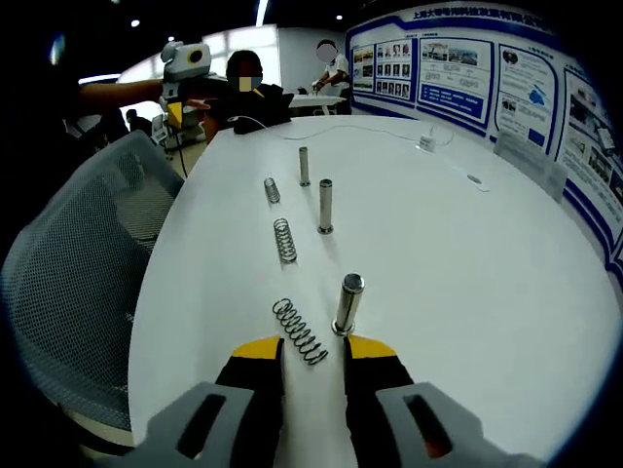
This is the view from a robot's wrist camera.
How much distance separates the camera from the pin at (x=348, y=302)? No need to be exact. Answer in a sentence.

I'd say 11 cm.

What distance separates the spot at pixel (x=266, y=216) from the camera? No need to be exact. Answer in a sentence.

The spot at pixel (x=266, y=216) sits about 24 cm away.

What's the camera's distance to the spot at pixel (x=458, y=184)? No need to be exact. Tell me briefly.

Estimated at 31 cm.

